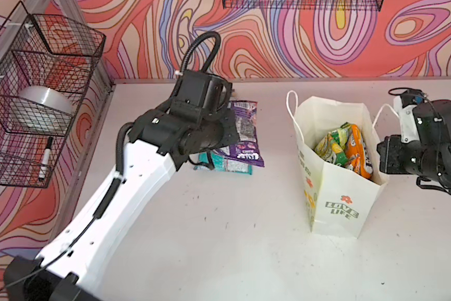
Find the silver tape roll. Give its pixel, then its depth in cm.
(48, 100), 74.9 cm
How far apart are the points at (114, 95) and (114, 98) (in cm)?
1.9
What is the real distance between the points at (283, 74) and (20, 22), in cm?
73.7
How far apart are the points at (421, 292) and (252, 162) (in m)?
0.466
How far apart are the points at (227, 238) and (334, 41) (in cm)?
66.0
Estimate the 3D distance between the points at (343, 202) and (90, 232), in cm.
51.4
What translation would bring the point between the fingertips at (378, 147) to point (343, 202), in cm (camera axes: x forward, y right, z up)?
4.5, -6.2, -11.9
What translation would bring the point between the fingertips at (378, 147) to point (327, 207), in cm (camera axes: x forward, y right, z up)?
7.0, -9.2, -13.5
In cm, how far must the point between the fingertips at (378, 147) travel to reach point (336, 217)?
19.4
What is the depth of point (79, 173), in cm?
107.1
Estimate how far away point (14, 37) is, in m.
0.779
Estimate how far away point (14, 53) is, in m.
0.766
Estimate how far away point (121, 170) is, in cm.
48.1
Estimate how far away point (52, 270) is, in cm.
40.9
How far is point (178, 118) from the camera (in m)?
0.534
